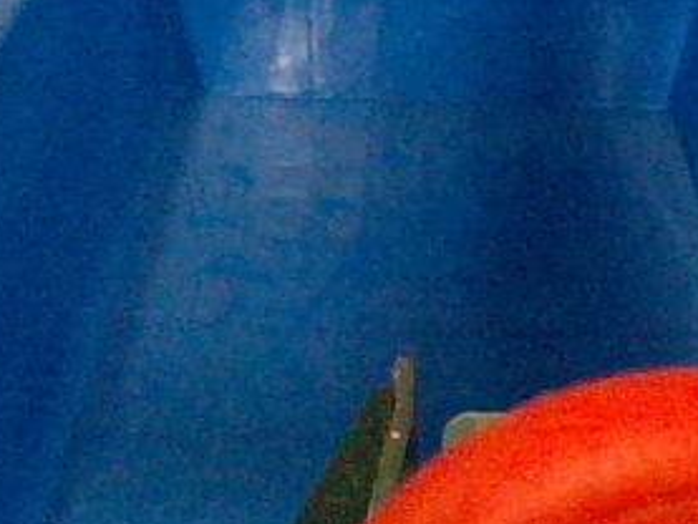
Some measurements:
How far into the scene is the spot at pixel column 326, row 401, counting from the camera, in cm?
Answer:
46.8 cm
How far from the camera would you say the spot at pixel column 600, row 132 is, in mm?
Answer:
602 mm
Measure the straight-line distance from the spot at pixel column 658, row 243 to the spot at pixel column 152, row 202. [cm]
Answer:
27.2 cm
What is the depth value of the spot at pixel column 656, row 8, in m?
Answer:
0.571 m
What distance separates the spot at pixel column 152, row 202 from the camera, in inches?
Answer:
21.8 in
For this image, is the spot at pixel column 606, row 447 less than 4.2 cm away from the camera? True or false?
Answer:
false
